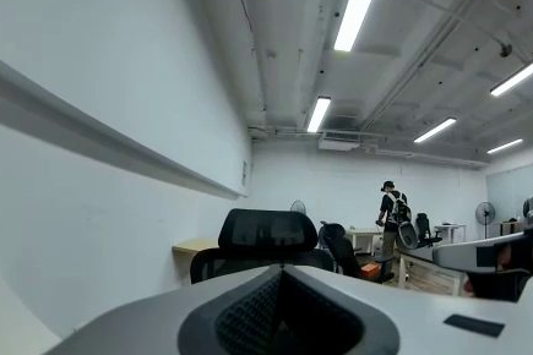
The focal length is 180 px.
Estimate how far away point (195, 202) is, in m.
2.017
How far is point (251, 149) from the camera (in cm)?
460.4
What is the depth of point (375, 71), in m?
2.562
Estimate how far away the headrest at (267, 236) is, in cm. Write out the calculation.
Physical span ≈ 16.8 cm
Edge pixels: (266, 255), (269, 210)
Span in the image = √((269 - 266)² + (255 - 210)²) = 45 px
Depth = focal length × physical span / span in the image = 180 × 16.8 / 45 = 67.2 cm
